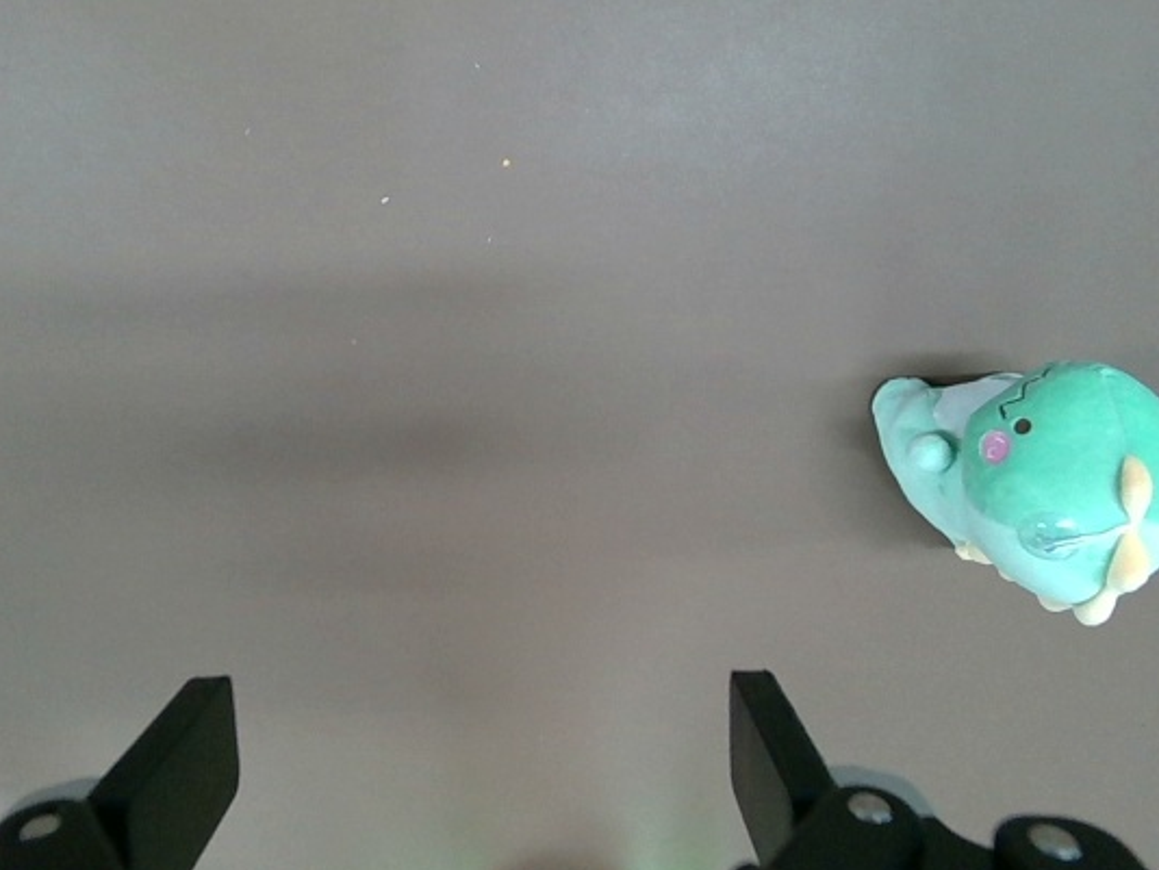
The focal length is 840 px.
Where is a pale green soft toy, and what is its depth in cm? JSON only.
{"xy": [1051, 476], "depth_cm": 40.2}
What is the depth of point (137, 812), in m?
0.11
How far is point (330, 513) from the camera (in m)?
0.60
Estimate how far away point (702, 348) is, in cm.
56.2
